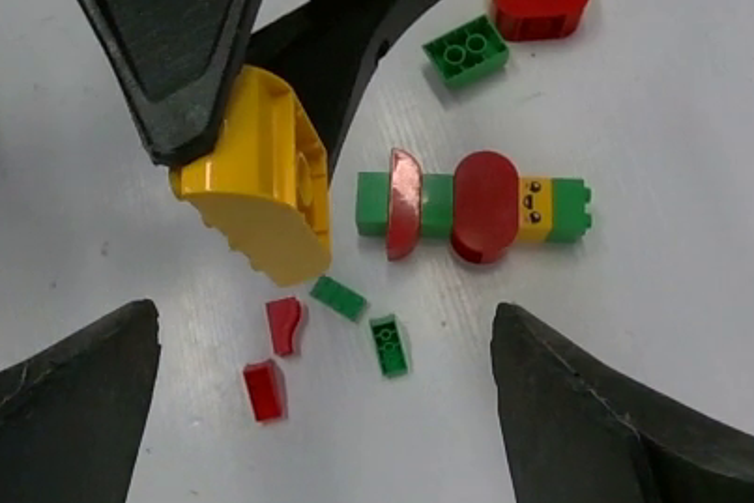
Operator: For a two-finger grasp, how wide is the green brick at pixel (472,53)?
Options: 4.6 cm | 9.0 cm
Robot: 4.6 cm
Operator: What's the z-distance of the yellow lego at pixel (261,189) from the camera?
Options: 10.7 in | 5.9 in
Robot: 5.9 in
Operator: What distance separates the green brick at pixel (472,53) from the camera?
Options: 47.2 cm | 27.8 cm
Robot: 47.2 cm
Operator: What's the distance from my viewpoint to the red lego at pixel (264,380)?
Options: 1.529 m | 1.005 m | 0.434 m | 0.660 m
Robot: 0.434 m
